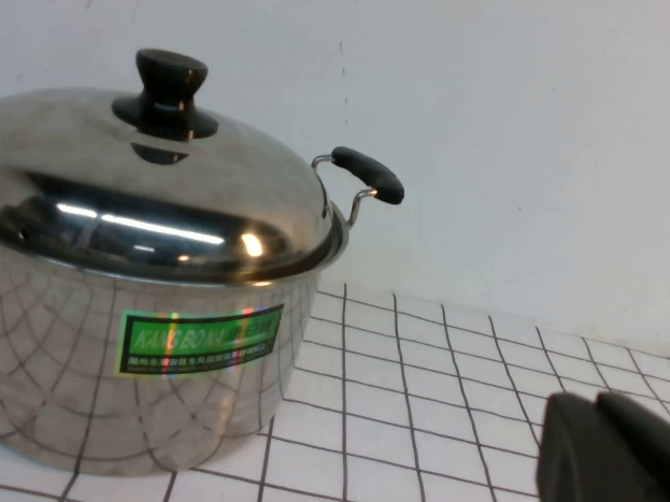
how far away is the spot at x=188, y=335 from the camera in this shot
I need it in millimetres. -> 307
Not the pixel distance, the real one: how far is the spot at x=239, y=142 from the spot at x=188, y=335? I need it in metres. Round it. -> 0.11
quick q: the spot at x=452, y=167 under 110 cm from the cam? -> yes
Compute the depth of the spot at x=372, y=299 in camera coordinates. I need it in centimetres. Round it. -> 60
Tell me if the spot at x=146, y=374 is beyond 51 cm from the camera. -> no
